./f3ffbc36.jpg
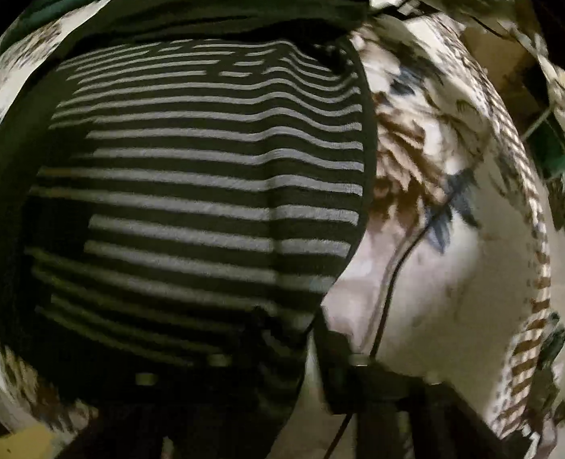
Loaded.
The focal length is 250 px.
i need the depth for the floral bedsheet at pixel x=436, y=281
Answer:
roughly 6.8 inches
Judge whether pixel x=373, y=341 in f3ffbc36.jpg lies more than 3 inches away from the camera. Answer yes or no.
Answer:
yes
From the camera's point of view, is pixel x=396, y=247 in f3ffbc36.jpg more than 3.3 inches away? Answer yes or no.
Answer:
yes
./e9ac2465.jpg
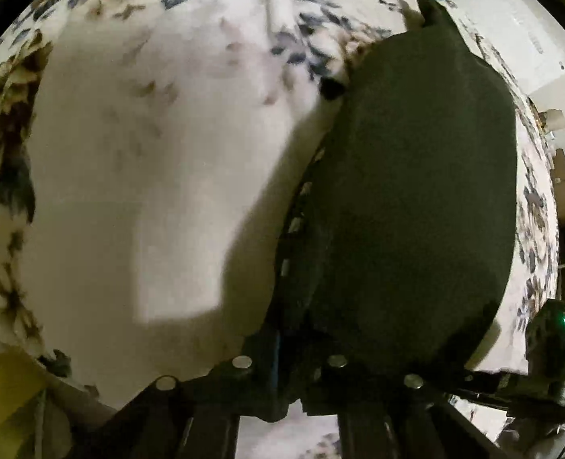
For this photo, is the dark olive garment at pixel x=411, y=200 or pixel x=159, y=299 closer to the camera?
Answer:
pixel x=159, y=299
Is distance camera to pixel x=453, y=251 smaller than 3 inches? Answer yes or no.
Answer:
no
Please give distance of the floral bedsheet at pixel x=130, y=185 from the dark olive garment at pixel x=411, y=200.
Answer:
roughly 6.2 inches
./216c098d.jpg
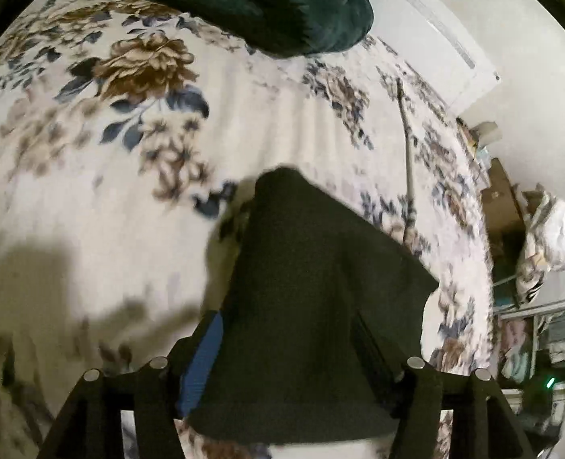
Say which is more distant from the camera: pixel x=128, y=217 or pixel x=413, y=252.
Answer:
pixel x=413, y=252
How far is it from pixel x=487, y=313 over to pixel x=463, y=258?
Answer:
roughly 8.5 inches
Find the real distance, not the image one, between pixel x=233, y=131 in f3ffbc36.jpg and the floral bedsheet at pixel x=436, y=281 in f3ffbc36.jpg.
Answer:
roughly 7.9 inches
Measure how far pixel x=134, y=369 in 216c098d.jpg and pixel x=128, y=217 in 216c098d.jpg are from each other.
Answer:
roughly 4.9 inches
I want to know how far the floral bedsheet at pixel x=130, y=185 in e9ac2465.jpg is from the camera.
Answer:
roughly 4.3 inches
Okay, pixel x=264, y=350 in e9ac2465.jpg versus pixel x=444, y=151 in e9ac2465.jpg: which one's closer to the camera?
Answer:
pixel x=264, y=350 in e9ac2465.jpg
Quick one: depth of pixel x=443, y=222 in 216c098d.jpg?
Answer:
roughly 18.1 inches
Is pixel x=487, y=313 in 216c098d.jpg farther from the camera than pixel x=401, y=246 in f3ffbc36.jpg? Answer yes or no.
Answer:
yes
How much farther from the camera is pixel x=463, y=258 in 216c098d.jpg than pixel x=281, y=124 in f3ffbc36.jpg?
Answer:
11.5 inches
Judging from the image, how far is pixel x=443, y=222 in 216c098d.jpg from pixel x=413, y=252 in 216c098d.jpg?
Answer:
roughly 7.1 inches
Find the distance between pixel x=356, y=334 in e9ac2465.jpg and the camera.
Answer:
roughly 5.1 inches
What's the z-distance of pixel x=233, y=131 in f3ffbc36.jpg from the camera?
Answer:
roughly 6.8 inches
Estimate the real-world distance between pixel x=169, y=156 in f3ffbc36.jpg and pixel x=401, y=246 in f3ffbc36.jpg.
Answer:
roughly 7.4 inches
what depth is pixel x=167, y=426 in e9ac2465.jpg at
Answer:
roughly 1.8 inches
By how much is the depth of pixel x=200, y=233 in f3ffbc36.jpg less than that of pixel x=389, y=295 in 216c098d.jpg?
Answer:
4.0 inches
